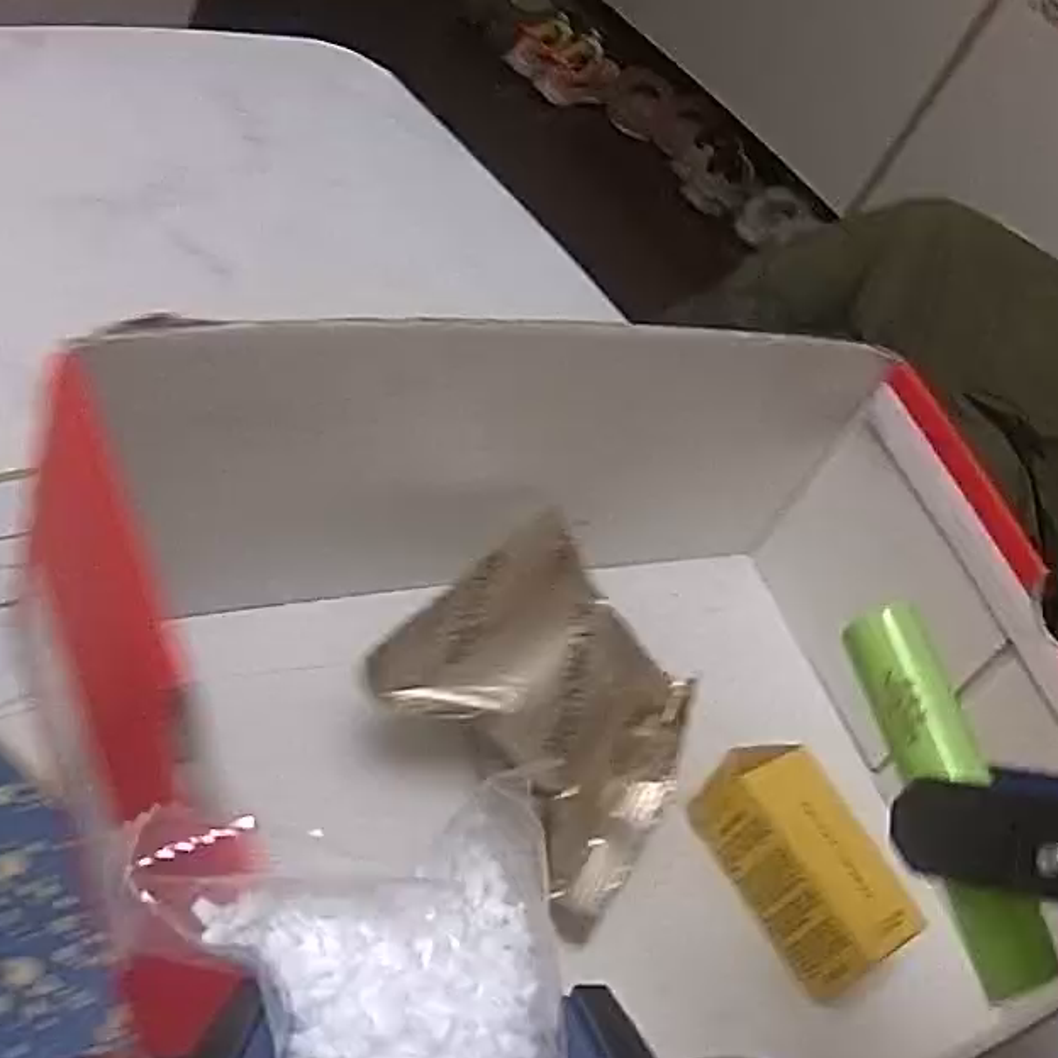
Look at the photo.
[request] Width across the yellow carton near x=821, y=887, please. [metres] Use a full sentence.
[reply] To fit around the yellow carton near x=821, y=887, the fingers should spread 0.040 metres.
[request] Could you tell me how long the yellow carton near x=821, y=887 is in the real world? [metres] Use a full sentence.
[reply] A ruler laid along the yellow carton near x=821, y=887 would read about 0.074 metres.
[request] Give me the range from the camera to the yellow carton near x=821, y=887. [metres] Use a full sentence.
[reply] The depth of the yellow carton near x=821, y=887 is 0.341 metres.
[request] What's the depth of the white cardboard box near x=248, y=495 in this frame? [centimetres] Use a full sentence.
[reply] Measured from the camera, the white cardboard box near x=248, y=495 is 32.2 centimetres away.
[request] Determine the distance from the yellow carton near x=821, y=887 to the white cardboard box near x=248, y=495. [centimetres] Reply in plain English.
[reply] Straight-line distance, the yellow carton near x=821, y=887 to the white cardboard box near x=248, y=495: 19.0 centimetres.
